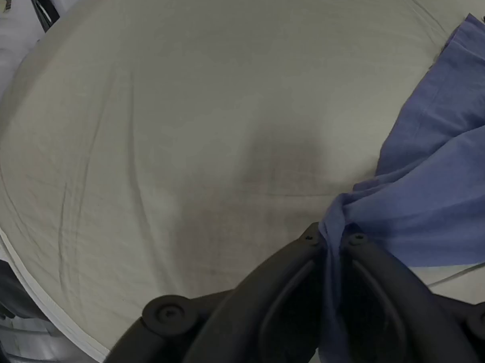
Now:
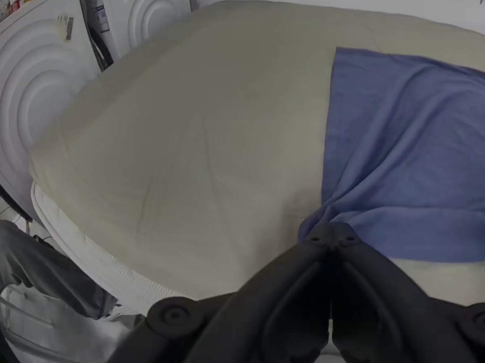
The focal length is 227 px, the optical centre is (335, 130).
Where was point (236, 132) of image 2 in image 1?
[176, 96]
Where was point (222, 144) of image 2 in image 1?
[153, 122]
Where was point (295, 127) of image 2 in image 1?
[274, 82]
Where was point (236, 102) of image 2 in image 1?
[182, 45]
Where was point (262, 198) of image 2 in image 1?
[221, 232]
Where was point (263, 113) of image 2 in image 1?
[220, 60]
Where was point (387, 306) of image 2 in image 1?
on the gripper
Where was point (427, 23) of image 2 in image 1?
out of view
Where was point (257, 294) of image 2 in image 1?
on the gripper
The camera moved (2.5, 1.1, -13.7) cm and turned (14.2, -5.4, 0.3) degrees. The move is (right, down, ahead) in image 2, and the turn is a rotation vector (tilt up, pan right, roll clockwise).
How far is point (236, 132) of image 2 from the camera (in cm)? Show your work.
In image 1: (176, 96)
Lens distortion: too large to triangulate
Estimated depth ≈ 31.1 cm
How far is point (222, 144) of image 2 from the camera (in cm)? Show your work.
In image 1: (153, 122)
Lens distortion: too large to triangulate
Estimated depth ≈ 29.1 cm
